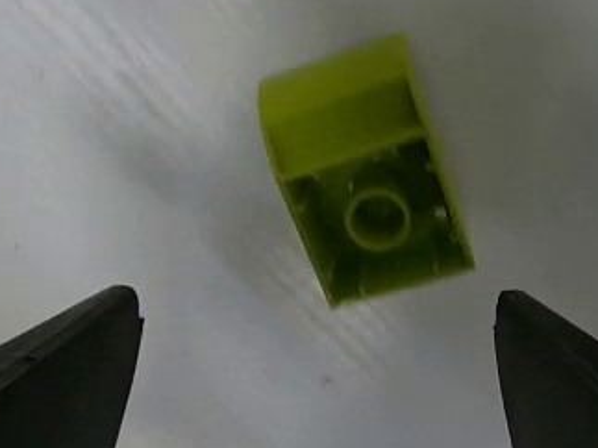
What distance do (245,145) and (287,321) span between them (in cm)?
4.6

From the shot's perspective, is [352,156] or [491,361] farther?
[491,361]

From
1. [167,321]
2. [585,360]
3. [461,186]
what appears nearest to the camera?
[585,360]

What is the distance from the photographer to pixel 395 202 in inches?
5.73

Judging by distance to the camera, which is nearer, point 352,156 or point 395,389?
point 352,156

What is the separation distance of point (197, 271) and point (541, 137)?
8.6 centimetres

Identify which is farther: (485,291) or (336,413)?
(336,413)

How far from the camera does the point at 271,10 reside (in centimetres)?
15.1

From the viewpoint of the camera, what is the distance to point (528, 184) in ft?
0.52

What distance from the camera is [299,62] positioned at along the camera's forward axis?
154 mm

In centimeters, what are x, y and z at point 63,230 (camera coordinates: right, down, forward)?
(-5.7, 0.2, 17.9)

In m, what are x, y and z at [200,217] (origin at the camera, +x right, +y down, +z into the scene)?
(-0.023, -0.002, 0.173)

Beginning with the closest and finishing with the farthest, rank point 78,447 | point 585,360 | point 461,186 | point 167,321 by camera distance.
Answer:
point 585,360, point 78,447, point 461,186, point 167,321

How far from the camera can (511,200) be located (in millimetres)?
161

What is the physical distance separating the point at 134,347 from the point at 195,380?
0.04 metres

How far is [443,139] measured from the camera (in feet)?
0.52

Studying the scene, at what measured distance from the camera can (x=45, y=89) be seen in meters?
0.17

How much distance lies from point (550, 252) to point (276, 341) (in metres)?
0.07

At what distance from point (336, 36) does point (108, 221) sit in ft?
0.23

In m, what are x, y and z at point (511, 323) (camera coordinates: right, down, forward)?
(0.039, 0.018, 0.132)

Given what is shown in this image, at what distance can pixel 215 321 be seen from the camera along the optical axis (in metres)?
0.18

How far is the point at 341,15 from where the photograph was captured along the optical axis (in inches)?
5.88

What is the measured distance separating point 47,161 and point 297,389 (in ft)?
0.28
